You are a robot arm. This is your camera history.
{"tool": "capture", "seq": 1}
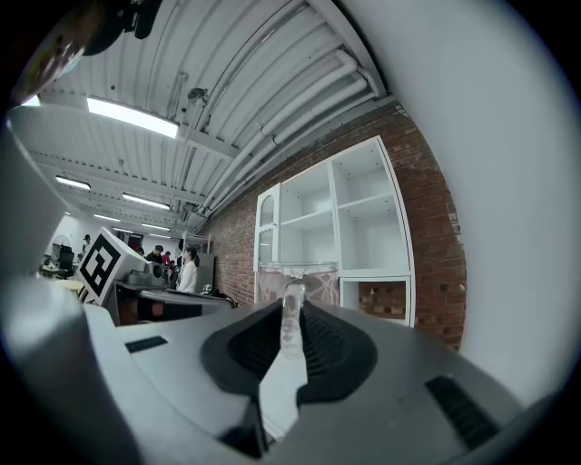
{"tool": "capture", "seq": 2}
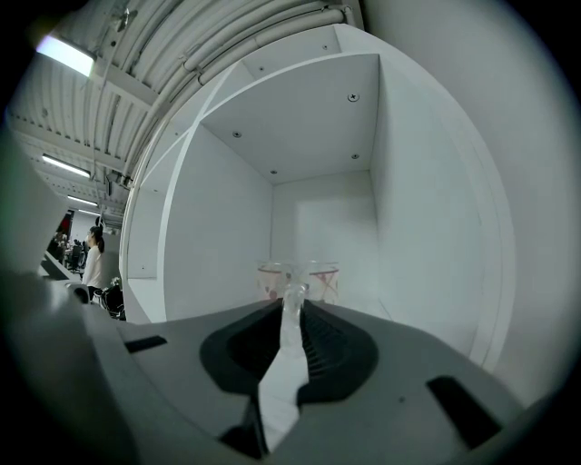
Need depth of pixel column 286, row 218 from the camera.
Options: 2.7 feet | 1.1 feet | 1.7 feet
1.1 feet
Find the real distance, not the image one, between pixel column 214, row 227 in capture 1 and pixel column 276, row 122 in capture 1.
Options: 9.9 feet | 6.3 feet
9.9 feet
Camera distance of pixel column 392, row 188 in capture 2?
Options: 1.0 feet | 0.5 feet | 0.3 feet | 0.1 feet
0.5 feet
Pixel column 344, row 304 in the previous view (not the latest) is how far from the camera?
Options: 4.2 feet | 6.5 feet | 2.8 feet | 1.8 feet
1.8 feet
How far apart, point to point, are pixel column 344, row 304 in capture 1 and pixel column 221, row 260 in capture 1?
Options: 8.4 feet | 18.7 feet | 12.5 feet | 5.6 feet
8.4 feet
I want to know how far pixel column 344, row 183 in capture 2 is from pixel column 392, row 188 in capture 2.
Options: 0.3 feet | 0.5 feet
0.5 feet
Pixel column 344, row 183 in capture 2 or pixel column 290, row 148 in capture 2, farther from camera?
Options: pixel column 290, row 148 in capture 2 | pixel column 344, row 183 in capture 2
pixel column 344, row 183 in capture 2
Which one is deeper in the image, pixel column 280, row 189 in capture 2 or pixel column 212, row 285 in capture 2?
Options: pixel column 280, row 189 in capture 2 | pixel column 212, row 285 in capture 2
pixel column 280, row 189 in capture 2
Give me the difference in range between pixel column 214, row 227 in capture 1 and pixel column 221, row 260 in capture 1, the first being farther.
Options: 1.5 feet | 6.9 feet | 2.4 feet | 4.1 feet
2.4 feet
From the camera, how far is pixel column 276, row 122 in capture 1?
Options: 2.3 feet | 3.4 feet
3.4 feet
